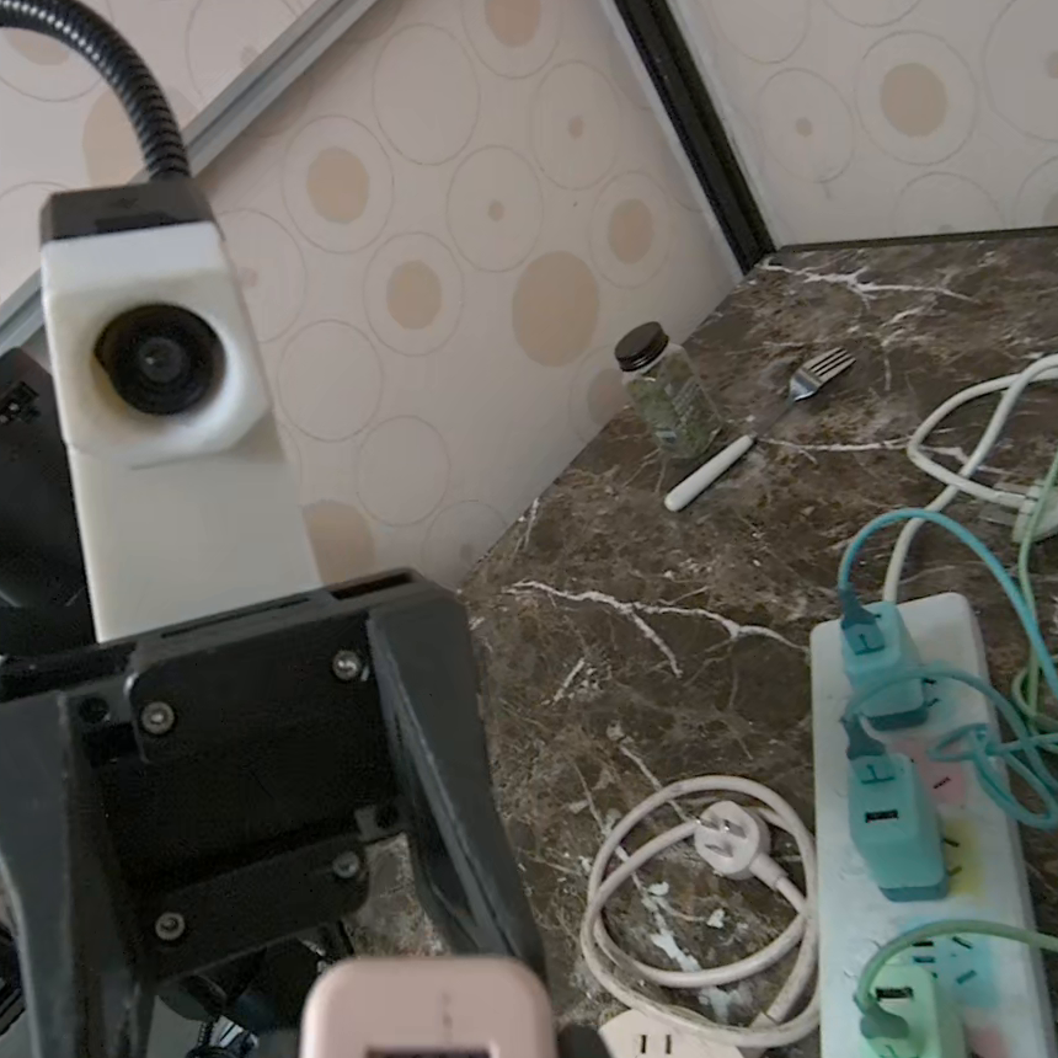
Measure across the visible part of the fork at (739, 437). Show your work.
Real size: about 17.9 cm
Edges: (665, 500), (844, 350)
Apparent size = sqrt((844 - 665)^2 + (500 - 350)^2) = 234 px
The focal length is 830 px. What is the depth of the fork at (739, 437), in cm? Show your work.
Distance = focal length * real size / apparent size = 830 * 17.9 / 234 = 63.5 cm
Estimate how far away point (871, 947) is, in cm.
34.9
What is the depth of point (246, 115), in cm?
67.4
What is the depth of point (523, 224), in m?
0.812
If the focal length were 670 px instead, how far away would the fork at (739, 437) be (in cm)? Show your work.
Distance = focal length * real size / apparent size = 670 * 17.9 / 234 = 51.3 cm
